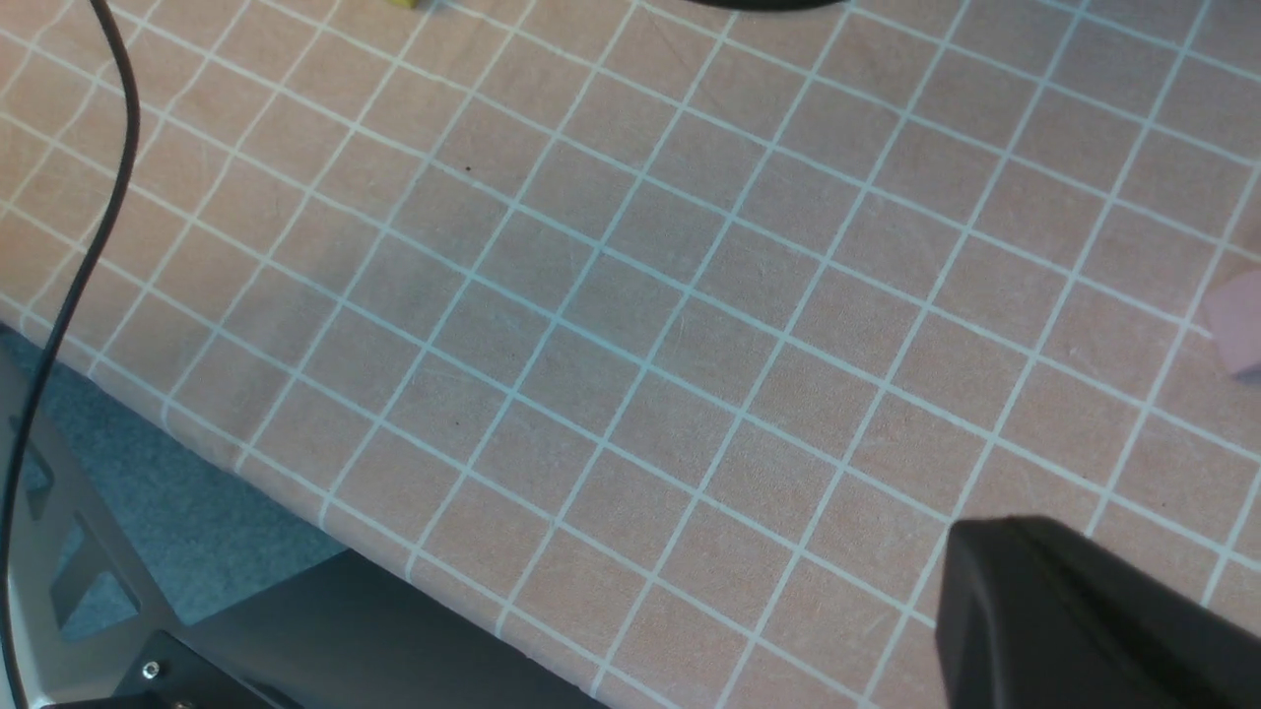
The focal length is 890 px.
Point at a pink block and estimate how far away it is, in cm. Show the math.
Pixel: (1232, 301)
Endpoints: (1231, 280), (1231, 373)
Size in the image = 373 - 280 = 93 px
Actual size ≈ 3.6 cm
Distance from the camera = focal length × actual size / size in the image = 890 × 3.6 / 93 = 34.5 cm
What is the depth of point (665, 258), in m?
0.391
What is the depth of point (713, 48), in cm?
41.4
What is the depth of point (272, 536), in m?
1.132
